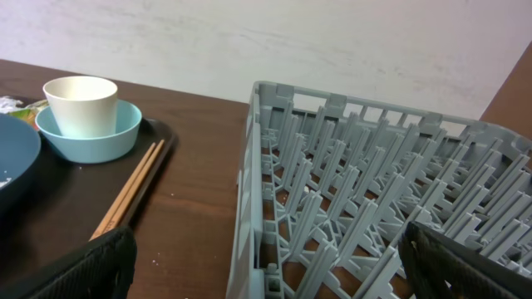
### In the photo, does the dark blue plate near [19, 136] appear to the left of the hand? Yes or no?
Yes

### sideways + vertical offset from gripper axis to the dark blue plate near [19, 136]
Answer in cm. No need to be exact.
28 cm left; 4 cm down

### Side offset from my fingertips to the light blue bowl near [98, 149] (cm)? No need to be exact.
20 cm left

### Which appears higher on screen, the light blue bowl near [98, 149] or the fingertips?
The light blue bowl near [98, 149]

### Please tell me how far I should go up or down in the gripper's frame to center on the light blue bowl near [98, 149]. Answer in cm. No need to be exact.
7 cm down

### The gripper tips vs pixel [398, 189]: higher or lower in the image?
Lower

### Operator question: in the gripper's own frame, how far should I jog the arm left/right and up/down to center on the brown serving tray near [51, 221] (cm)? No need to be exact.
21 cm left; 10 cm down

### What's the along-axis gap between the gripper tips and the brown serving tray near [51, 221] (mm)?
Around 135 mm

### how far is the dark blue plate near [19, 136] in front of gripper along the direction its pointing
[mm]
Around 209 mm

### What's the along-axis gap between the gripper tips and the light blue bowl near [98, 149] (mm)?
Around 224 mm

